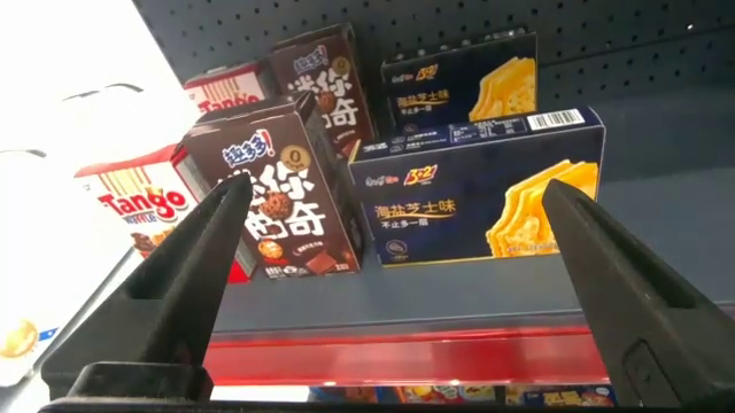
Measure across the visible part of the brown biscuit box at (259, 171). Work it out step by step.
True span ≈ 14.3 cm
Edge pixels: (238, 107), (293, 275)
Span in the image = √((293 − 238)² + (275 − 107)²) = 177 px
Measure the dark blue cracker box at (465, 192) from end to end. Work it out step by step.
True span ≈ 15.7 cm
Edge pixels: (362, 206), (599, 176)
Span in the image = √((599 − 362)² + (206 − 176)²) = 239 px
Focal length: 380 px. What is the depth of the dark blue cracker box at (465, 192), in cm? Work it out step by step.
Distance = focal length × true span / span in the image = 380 × 15.7 / 239 = 25.0 cm
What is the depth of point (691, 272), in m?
0.243
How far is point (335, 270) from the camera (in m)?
0.313
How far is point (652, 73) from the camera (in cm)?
41.2
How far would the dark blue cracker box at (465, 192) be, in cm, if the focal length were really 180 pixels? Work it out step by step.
Distance = focal length × true span / span in the image = 180 × 15.7 / 239 = 11.8 cm
